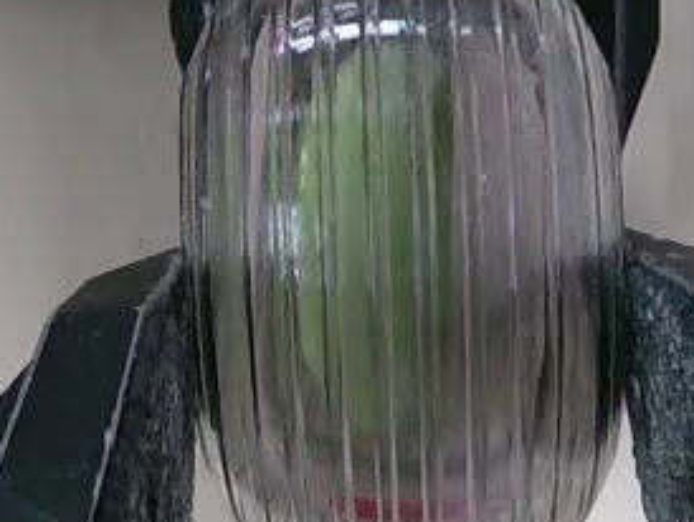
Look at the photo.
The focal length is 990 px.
From where the picture was taken, the point at (322,401) is about 3.6 inches away.
From the lens, the point at (310,454) is about 3.6 inches away.
From the viewpoint of this photo, the point at (555,470) is 3.7 inches away.
The point at (186,500) lies at roughly 3.5 inches from the camera.
The point at (479,234) lies at roughly 3.4 inches from the camera.
The distance between the lens and the point at (659,247) is 3.7 inches.
